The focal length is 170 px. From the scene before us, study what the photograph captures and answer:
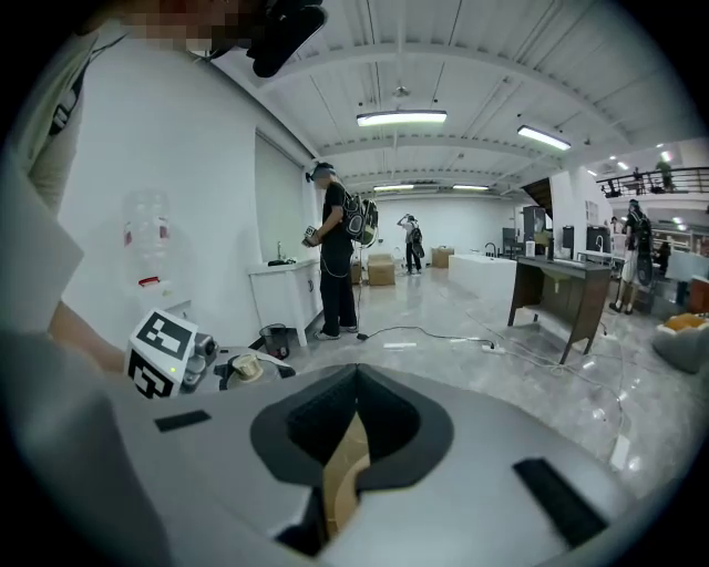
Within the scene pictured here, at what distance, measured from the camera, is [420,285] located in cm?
358.8

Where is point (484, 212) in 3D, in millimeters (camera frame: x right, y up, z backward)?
(4328, 2390, -4621)

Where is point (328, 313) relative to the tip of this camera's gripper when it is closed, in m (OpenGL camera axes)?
(-0.277, -0.263, -1.543)

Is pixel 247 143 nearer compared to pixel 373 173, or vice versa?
pixel 247 143

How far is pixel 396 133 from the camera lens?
87.23 inches

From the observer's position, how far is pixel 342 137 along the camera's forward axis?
8.430 feet

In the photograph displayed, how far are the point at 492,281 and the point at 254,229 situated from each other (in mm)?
3387

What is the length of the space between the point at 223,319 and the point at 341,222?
52.11 inches

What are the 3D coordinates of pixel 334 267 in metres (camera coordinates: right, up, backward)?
(-0.208, 0.139, -1.520)

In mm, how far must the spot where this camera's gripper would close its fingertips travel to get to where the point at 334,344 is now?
1614

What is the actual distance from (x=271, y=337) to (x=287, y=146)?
287.7cm

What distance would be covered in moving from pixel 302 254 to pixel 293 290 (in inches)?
65.16

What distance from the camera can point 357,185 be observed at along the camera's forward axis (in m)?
4.583

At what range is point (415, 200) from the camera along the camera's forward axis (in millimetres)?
4851

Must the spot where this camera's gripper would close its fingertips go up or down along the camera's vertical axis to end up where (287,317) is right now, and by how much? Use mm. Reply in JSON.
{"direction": "down", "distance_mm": 290}

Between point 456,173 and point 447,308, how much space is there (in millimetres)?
4395

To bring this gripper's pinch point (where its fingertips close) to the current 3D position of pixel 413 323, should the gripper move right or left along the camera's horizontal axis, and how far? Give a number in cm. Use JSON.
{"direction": "right", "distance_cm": 67.7}

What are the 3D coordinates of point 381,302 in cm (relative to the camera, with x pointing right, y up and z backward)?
(40.6, -33.2, -269.7)

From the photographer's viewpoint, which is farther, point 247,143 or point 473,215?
point 473,215

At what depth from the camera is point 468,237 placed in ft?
15.952

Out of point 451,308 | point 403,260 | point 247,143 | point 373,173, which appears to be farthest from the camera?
point 403,260

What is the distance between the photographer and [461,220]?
478.7 centimetres

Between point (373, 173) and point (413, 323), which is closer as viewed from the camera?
point (413, 323)

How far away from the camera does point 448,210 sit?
15.704ft

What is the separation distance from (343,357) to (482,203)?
6.348m

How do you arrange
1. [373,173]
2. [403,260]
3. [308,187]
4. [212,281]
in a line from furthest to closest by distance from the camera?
[403,260]
[373,173]
[308,187]
[212,281]

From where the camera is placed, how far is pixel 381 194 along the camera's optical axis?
484.5 centimetres
